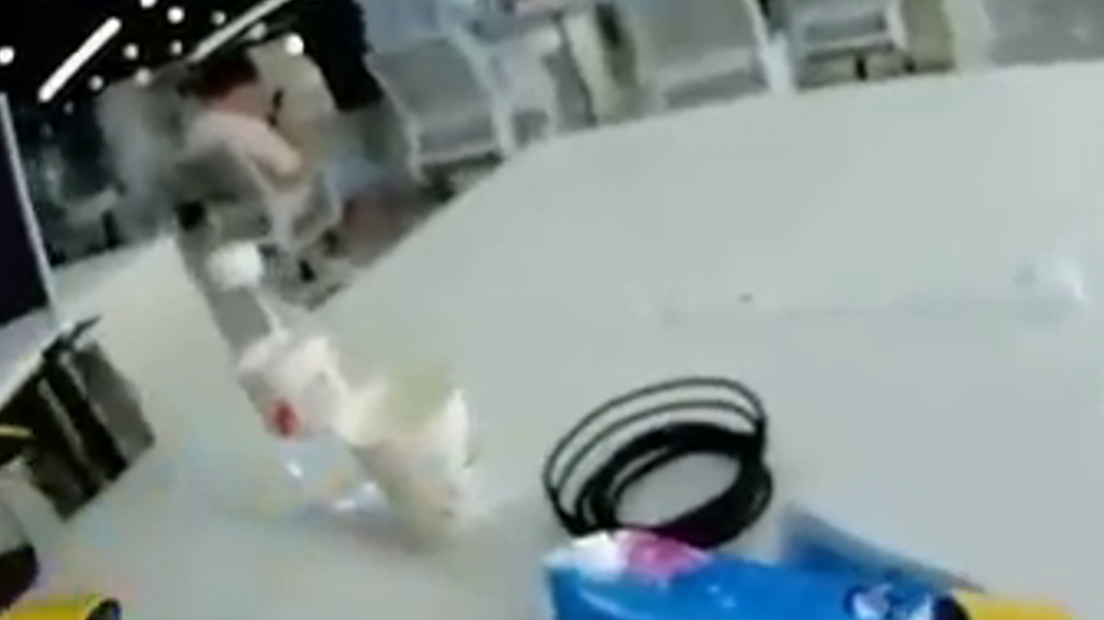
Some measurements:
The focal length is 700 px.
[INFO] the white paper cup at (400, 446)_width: 6 cm
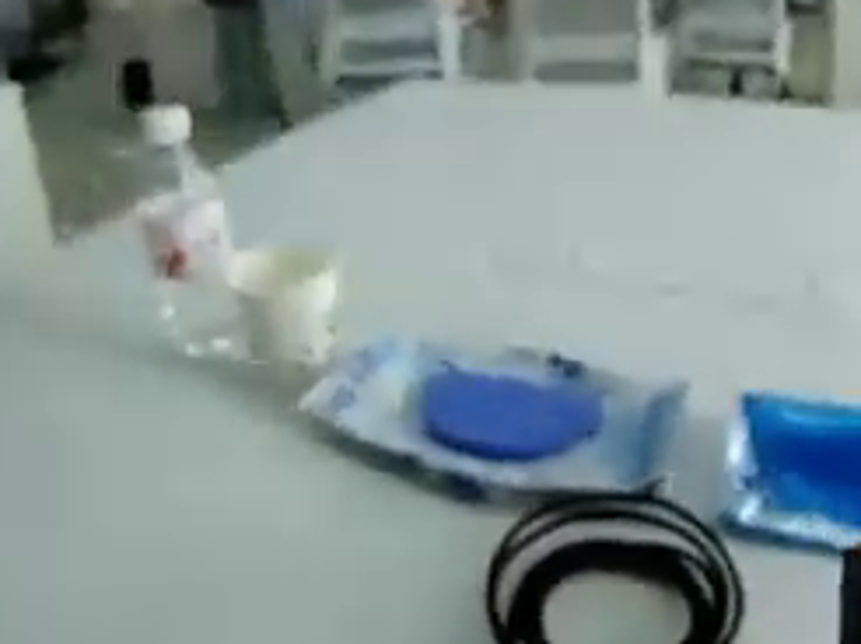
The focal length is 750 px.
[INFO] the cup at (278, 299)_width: 6 cm
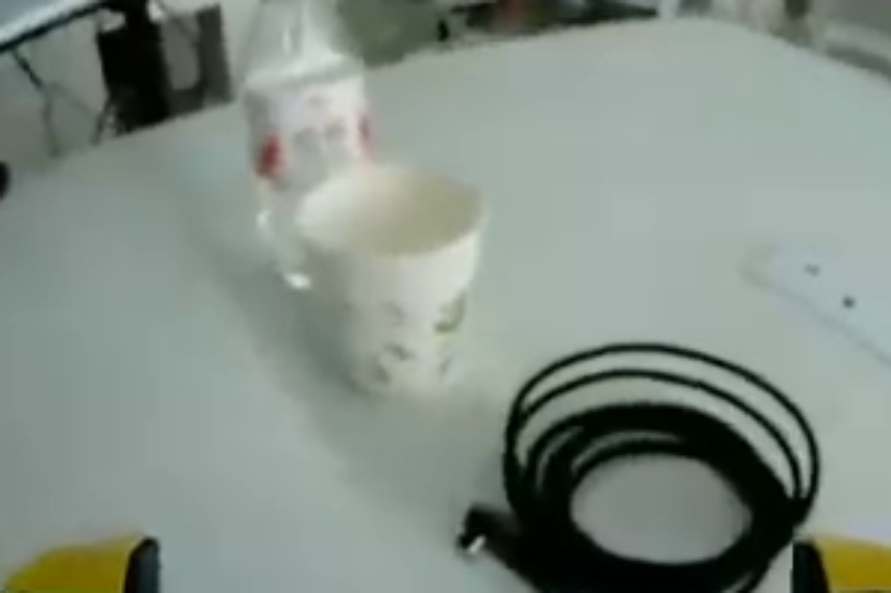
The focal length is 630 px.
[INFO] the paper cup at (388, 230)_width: 6 cm
